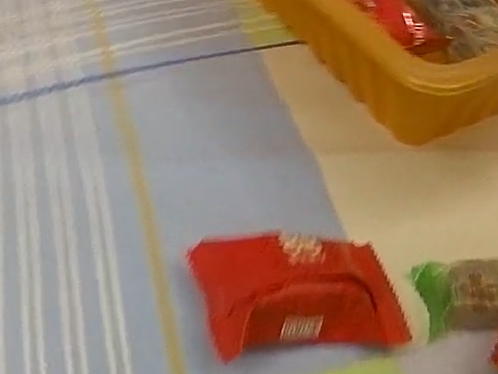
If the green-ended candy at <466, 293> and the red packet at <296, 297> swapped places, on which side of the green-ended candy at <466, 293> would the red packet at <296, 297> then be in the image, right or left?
Right

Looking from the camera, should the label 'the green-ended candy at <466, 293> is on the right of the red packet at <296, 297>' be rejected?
No

